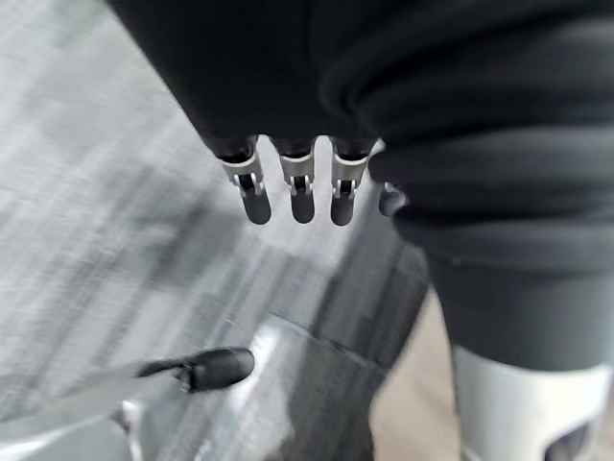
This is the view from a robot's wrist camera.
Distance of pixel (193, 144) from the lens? 60.0 cm.
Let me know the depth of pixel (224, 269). 57.1 cm.
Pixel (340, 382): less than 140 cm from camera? Yes.
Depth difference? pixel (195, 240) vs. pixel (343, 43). 51.0 cm.
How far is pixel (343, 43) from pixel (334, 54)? 0.3 cm.
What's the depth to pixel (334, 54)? 5.9 cm.
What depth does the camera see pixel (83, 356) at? 48.6 cm.
